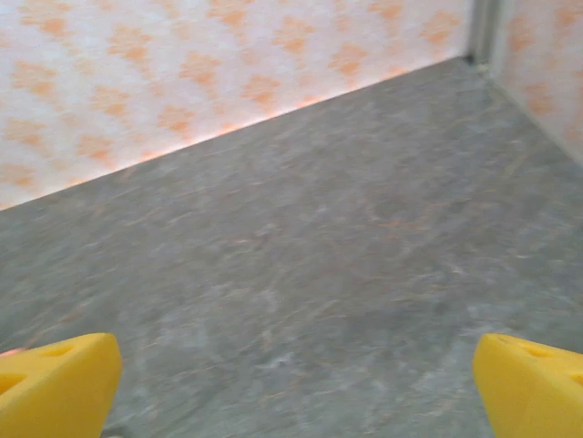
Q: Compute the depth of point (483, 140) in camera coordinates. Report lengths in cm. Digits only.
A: 42.5
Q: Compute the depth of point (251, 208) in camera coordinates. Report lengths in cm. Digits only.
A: 45.4
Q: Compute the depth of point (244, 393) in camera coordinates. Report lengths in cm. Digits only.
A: 31.8
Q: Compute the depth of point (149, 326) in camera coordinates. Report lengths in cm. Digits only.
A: 38.5
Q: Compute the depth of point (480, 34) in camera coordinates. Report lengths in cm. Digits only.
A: 52.5
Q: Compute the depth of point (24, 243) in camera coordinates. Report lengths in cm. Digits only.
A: 52.8
